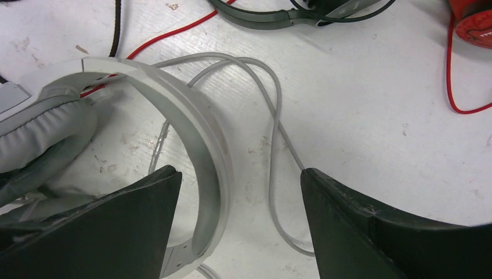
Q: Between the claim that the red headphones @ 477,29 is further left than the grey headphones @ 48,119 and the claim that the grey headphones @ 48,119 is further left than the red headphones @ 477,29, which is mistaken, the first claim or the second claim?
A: the first claim
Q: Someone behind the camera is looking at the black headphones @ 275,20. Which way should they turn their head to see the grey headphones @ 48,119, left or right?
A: left
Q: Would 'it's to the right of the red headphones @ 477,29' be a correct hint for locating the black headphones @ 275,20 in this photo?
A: no
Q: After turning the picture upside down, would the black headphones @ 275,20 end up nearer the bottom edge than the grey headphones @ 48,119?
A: yes
